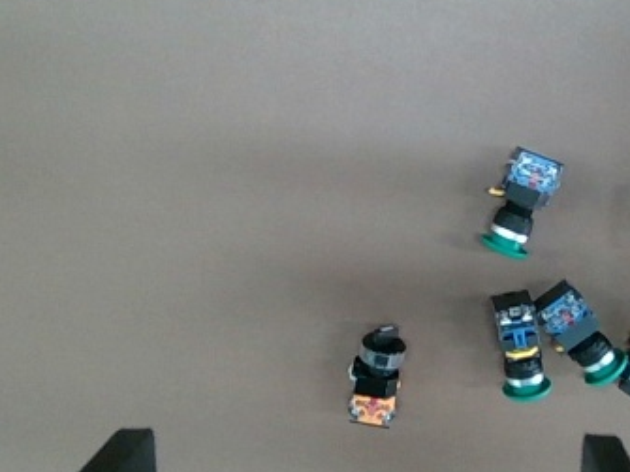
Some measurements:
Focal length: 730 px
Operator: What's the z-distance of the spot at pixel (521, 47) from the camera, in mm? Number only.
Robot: 516
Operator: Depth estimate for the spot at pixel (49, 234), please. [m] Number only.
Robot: 0.608
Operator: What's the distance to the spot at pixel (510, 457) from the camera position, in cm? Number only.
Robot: 60.6
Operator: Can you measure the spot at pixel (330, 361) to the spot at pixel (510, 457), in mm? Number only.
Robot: 173
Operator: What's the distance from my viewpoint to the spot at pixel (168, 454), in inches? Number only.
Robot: 25.5
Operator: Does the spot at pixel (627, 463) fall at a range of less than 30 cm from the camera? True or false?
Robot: True.
